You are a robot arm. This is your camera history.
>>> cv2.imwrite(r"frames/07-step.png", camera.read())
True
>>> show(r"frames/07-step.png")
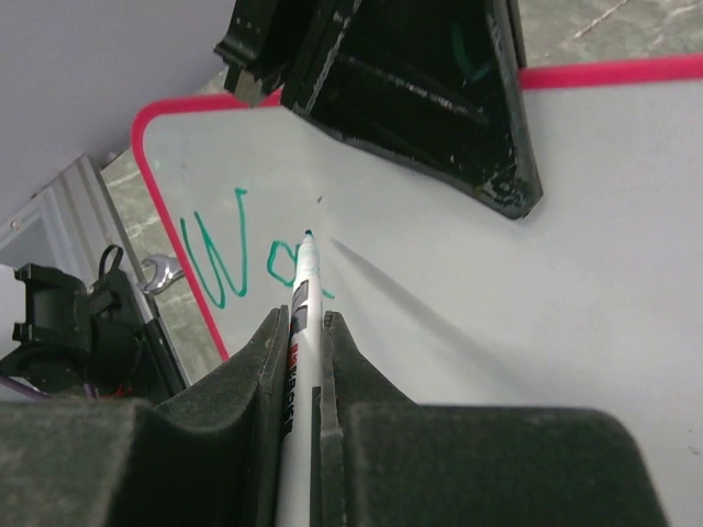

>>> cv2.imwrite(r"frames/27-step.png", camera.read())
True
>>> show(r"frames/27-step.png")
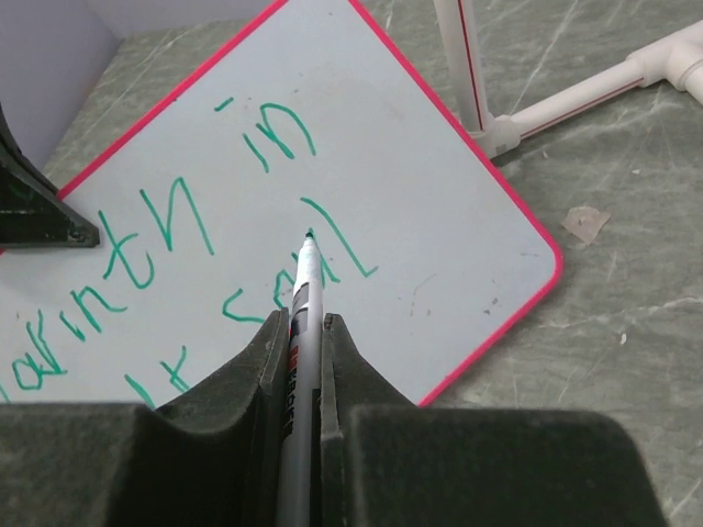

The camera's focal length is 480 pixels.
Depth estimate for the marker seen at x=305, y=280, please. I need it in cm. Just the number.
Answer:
16.1
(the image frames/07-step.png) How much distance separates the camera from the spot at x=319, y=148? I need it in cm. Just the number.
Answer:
17.6
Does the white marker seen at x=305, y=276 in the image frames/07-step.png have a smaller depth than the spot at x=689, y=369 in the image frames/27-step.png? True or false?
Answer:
true
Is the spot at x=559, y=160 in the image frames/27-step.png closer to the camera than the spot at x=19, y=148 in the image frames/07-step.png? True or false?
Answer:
true
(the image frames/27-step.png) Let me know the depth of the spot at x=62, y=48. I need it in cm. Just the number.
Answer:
80.3
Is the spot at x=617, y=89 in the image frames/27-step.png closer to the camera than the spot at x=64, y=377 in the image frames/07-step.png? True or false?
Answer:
false
